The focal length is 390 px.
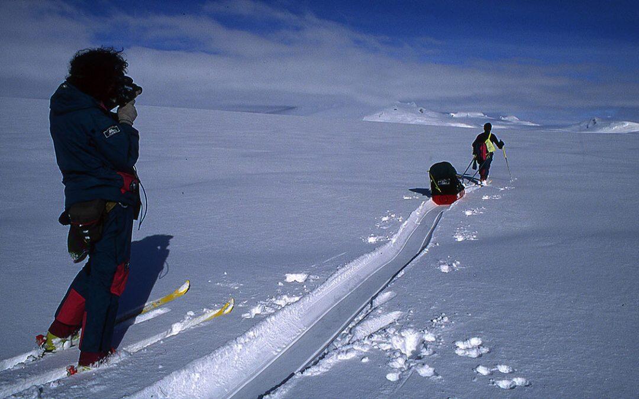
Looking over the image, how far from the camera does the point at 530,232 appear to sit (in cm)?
519

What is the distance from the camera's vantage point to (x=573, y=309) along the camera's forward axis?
2.92m

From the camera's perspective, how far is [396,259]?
4.41 meters

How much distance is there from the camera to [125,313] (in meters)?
3.05

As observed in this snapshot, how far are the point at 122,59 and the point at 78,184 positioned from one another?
788 mm

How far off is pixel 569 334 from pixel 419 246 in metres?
2.35

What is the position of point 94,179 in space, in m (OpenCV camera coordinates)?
(-1.32, -0.11, 2.28)

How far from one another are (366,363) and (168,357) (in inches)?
48.9

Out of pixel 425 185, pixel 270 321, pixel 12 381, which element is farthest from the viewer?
pixel 425 185

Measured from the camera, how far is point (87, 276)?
2.46m

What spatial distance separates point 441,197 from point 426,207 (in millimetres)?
461

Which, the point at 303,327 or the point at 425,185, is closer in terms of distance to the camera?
the point at 303,327

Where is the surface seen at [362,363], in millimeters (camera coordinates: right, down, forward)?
(261, 997, 2373)

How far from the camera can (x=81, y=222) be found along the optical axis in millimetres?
2238

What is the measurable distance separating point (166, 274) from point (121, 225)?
1.51 meters

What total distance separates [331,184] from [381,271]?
476 cm

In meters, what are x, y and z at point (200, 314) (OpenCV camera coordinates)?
(-0.92, 0.89, 3.01)

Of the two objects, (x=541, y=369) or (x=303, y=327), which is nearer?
(x=541, y=369)

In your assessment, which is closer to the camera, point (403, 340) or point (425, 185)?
point (403, 340)

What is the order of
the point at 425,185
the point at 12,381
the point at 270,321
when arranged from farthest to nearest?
the point at 425,185
the point at 270,321
the point at 12,381

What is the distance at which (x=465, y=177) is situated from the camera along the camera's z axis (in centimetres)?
1030

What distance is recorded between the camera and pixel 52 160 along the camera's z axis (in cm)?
1078

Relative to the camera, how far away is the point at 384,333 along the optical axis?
2688mm
